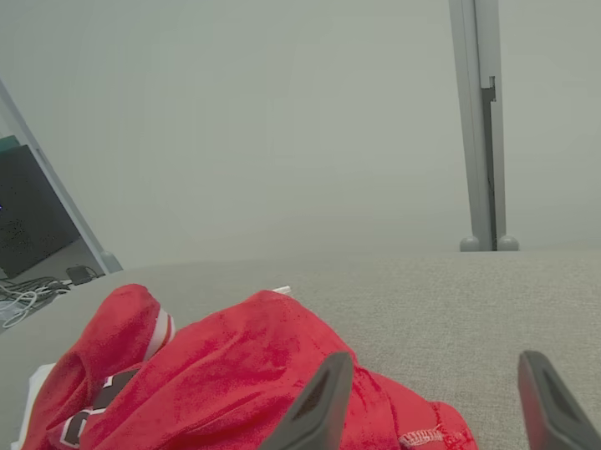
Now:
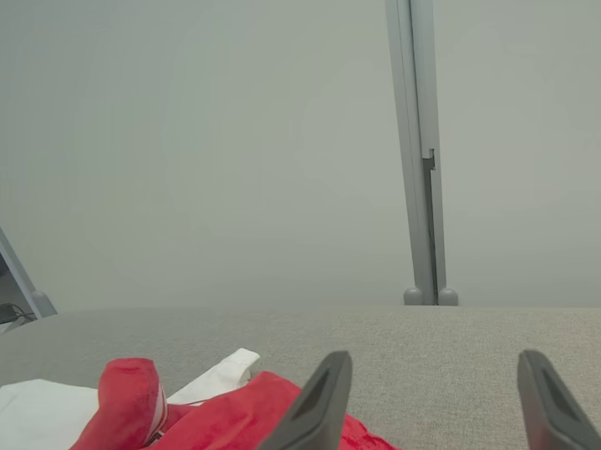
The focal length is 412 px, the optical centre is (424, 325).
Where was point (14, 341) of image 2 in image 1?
[82, 296]
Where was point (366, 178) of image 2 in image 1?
[419, 116]
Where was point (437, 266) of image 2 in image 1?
[496, 212]
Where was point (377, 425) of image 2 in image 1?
[445, 377]
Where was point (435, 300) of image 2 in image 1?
[494, 248]
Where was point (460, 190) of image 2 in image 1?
[523, 124]
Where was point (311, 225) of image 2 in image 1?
[362, 173]
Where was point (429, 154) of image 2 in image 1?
[489, 84]
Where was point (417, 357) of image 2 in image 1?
[485, 305]
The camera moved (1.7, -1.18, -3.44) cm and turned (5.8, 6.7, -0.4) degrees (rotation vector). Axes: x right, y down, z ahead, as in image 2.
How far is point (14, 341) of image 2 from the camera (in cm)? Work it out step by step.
Match in image 1: (82, 296)
Lens distortion: too large to triangulate
Depth ≈ 51.4 cm
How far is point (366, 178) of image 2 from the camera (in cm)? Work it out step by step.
Match in image 1: (419, 116)
Lens distortion: small
Corrected for the turn = (419, 116) rotated by (-5.8, -6.7, 0.4) degrees = (373, 164)
Disparity in y = 164 - 178 = -14 px
Pixels from centre = 164 - 325 = -161 px
Depth = (focal length * move down - pixels from centre * move ahead) / disparity = (412 * (-1.18) - (-161) * (-3.44)) / (-14) = (-486.16 - 553.84) / (-14) = -1040 / (-14) = 74.3 cm
